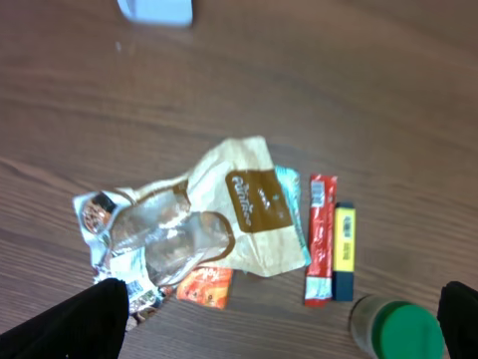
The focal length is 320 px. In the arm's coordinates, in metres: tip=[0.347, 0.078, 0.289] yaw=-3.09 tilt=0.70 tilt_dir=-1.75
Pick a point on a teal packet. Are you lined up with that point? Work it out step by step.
Teal packet: at (287, 175)
Where the gripper would land, going straight down: (241, 270)
Gap right in the picture: about 0.049 m
Gap up in the picture: about 0.107 m
Picture right, in the arm's axes = (cos(yaw), sin(yaw)) = (cos(-3.09), sin(-3.09)) = (-0.999, -0.052)
Picture up, in the arm's axes = (-sin(yaw), cos(yaw)) = (0.052, -0.999)
Move = gap right * picture right + gap up * picture up = 0.049 * (-0.999, -0.052) + 0.107 * (0.052, -0.999) = (-0.043, -0.109) m
Goal = tip + move = (0.347, 0.078) + (-0.043, -0.109) = (0.304, -0.031) m
Length of the move = sqrt((-0.043)^2 + (-0.109)^2) = 0.117 m
Lined up (within 0.02 m)? 0.117 >= 0.02, so no
